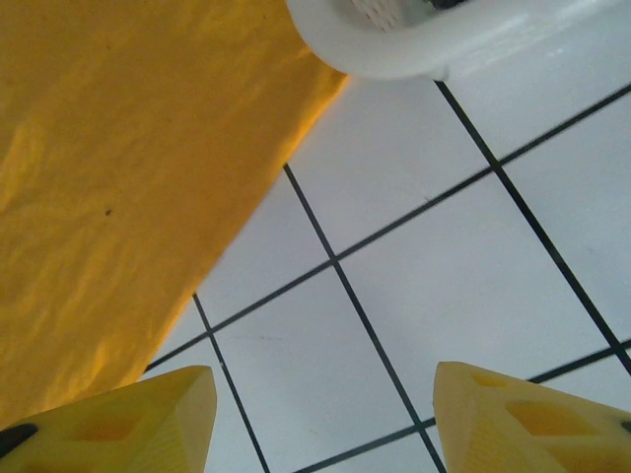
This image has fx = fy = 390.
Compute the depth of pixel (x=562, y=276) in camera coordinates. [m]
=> Estimated at 0.183 m.
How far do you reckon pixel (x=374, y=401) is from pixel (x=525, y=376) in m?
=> My estimate is 0.077 m.
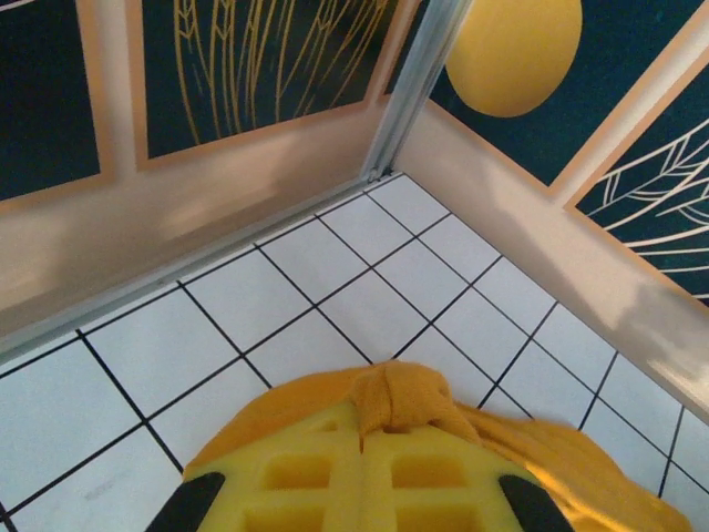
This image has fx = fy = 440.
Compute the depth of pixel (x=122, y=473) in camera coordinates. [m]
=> Estimated at 0.330 m.
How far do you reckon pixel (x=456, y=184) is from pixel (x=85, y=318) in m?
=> My estimate is 0.518 m.
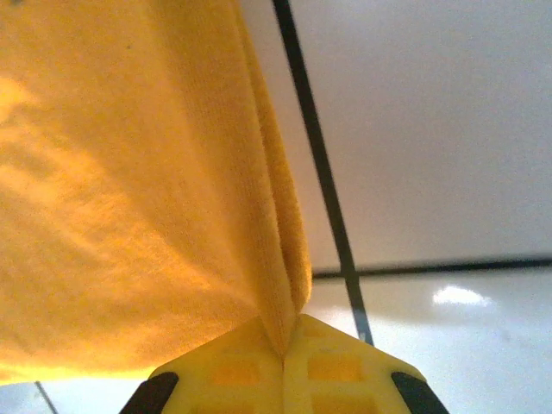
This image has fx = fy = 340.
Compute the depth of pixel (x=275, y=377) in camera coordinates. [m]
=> Estimated at 0.061 m.
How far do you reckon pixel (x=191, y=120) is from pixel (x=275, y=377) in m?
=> My estimate is 0.060 m.
